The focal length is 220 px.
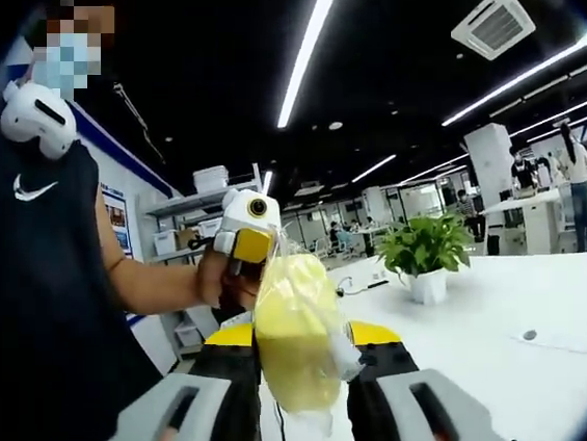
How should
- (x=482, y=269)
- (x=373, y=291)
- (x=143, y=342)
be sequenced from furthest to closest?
(x=143, y=342) → (x=373, y=291) → (x=482, y=269)

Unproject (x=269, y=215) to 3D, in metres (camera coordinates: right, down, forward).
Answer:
(-0.030, -0.006, 0.276)

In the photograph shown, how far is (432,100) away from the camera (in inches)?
105.69

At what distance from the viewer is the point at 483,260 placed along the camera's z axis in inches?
30.02

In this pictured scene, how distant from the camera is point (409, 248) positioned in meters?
0.651

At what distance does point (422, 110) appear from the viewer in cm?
302.7

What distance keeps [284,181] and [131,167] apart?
3.758m

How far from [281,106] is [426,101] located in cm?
241.7

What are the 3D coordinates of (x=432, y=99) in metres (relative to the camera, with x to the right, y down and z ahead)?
(2.250, -2.025, 2.652)

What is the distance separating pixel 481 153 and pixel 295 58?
16.263 ft

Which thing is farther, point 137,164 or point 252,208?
point 137,164

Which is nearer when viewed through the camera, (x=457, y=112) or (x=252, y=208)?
(x=252, y=208)

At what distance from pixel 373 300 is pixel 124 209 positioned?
2.380 m

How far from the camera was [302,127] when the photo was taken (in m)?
3.291

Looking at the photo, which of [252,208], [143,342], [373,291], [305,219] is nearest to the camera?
[252,208]

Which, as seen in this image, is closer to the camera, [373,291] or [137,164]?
[373,291]

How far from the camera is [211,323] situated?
1.338 m

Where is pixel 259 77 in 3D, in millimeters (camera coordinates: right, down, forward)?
(-388, -1557, 1999)

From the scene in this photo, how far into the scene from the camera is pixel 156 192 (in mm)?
2758

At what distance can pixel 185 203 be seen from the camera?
7.510 feet

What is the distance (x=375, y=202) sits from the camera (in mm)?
5534

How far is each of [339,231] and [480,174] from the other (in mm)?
4146

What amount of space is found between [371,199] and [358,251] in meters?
1.443
